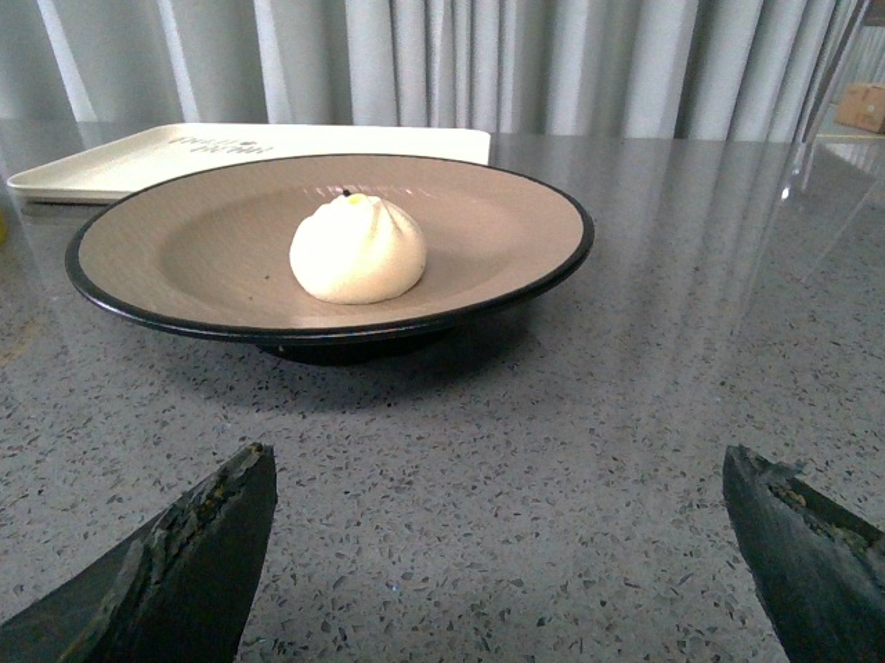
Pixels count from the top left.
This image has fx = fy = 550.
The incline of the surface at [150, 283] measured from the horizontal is 29°.
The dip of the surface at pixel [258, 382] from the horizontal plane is 0°.
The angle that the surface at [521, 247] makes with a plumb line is 60°.
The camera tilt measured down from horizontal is 30°.
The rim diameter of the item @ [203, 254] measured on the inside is 20.3 centimeters.
